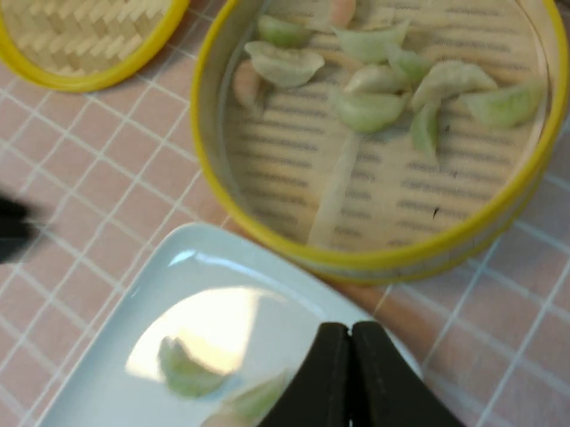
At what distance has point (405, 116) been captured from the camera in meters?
0.378

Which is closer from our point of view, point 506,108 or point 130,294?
point 506,108

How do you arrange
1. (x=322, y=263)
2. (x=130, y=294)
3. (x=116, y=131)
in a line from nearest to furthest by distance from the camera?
(x=322, y=263) < (x=130, y=294) < (x=116, y=131)

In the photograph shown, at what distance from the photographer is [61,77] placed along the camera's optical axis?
534mm

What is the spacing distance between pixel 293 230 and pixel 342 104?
96 millimetres

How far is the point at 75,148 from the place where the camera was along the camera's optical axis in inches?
20.16

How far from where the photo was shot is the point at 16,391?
449 mm

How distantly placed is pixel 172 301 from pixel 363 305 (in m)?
0.149

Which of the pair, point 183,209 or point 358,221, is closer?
point 358,221

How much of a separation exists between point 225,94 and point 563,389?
324 mm

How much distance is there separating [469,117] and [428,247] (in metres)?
0.112

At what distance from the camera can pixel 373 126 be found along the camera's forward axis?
37.3 centimetres

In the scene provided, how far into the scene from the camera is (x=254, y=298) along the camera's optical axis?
1.329ft

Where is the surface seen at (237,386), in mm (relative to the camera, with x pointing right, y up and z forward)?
(-34, -125, 389)

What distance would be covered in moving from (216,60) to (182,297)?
18.5 centimetres

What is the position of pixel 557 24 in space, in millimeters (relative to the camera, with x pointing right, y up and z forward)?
(173, 121, 333)

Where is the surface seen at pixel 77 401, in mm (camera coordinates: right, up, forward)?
(-155, -142, 419)

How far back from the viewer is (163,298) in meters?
0.428

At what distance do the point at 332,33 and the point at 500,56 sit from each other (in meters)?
0.129

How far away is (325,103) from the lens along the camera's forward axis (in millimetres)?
412

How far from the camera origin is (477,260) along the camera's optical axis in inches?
14.59

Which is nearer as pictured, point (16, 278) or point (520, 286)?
point (520, 286)

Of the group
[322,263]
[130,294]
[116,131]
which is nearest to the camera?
[322,263]
